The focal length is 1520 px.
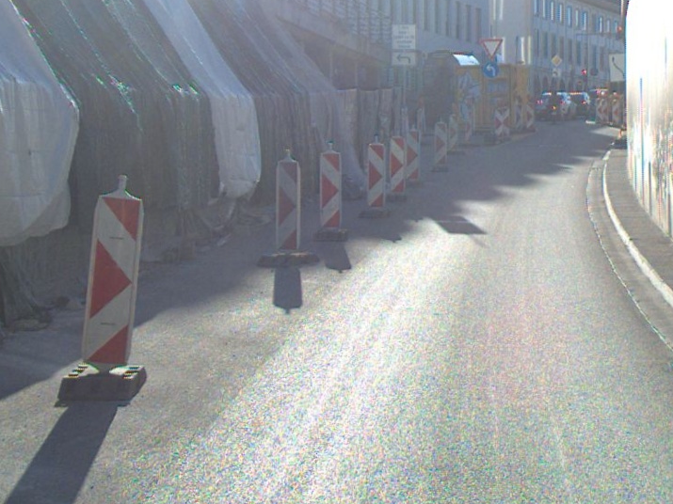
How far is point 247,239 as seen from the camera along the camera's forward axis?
71.4 ft

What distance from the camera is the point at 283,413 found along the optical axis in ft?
29.2

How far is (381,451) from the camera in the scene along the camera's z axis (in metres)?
7.90

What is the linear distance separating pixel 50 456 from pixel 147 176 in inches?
329

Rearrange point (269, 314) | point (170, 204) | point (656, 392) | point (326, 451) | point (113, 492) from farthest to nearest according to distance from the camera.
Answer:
point (170, 204)
point (269, 314)
point (656, 392)
point (326, 451)
point (113, 492)

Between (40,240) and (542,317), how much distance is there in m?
4.50

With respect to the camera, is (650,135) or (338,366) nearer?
(338,366)

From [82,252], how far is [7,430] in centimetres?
674

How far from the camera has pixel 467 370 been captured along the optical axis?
34.5 feet

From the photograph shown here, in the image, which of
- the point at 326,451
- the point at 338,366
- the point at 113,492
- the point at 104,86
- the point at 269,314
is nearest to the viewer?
the point at 113,492

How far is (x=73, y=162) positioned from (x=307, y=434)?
6.09m

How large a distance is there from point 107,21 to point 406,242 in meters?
5.56

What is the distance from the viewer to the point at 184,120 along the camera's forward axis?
18959mm

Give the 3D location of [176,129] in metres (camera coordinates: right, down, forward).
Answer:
(-1.84, -1.36, 17.73)

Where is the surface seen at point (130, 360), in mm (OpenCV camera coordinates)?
(-1292, 647, 9807)

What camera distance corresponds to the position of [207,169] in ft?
66.2

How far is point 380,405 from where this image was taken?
30.3ft

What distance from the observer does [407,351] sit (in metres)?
11.5

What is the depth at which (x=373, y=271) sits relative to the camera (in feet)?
56.8

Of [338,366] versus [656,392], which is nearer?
[656,392]

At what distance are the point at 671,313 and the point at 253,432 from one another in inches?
249

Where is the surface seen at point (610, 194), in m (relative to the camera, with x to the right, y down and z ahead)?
(5.37, -1.07, 29.54)

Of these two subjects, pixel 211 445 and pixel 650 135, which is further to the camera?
pixel 650 135
